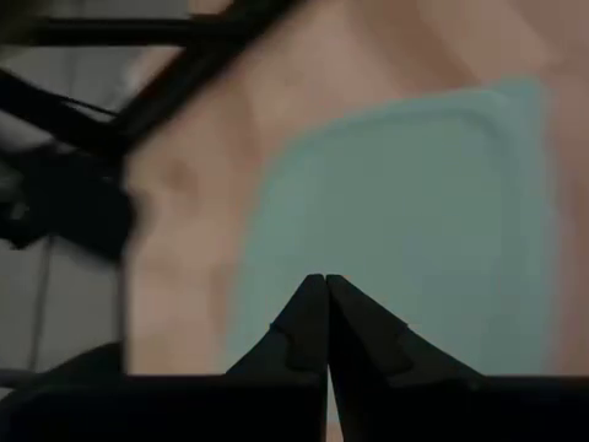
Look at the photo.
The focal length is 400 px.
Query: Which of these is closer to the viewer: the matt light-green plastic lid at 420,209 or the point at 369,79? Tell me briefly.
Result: The matt light-green plastic lid at 420,209 is nearer.
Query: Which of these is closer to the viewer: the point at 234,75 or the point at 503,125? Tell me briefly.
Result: The point at 503,125 is nearer.
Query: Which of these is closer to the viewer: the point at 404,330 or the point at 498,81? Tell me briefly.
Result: The point at 404,330 is nearer.
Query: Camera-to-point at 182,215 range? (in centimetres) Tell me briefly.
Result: 41.1cm or so.
